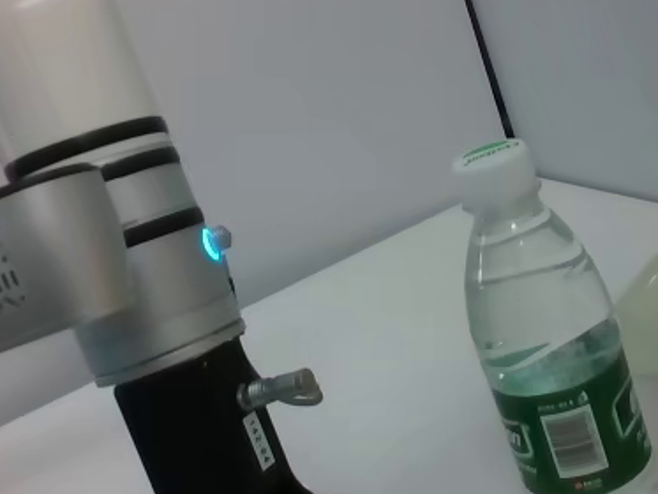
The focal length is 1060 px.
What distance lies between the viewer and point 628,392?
44.0 cm

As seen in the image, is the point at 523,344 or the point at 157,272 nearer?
the point at 157,272

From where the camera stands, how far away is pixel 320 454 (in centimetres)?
63.3

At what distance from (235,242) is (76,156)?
55.8 centimetres

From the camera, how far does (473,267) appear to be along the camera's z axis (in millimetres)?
434

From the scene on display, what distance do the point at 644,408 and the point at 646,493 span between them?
10.5 cm

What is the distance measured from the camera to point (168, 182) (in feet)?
1.23

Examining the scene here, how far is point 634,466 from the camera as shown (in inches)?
17.43

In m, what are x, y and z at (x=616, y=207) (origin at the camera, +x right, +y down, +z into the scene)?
(0.227, -0.032, 0.833)

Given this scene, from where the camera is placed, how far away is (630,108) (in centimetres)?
78.6

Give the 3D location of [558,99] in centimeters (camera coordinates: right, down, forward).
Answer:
(19.0, -12.3, 87.9)

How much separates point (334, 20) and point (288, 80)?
2.46 inches

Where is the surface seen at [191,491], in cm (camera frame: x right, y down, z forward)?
(-4.8, 8.6, 37.9)

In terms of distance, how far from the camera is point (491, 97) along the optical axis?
3.156 feet

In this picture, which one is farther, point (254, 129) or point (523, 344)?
point (254, 129)

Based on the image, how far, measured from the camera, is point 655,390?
56.1cm

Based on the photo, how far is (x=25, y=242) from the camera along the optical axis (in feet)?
1.08

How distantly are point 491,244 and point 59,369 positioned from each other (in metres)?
0.56

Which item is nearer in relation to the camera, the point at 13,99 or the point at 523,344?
the point at 13,99

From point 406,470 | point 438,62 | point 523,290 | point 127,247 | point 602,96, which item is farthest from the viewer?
point 438,62

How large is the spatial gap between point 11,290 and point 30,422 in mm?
540

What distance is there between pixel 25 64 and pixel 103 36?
0.03m

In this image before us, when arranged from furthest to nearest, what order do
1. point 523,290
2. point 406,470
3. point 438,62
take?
point 438,62 → point 406,470 → point 523,290
